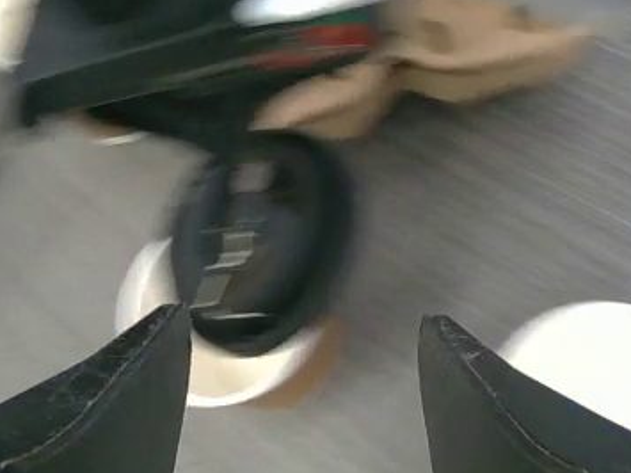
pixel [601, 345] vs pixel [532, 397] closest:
pixel [532, 397]
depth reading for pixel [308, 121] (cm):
36
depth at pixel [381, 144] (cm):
42
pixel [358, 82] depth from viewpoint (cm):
35
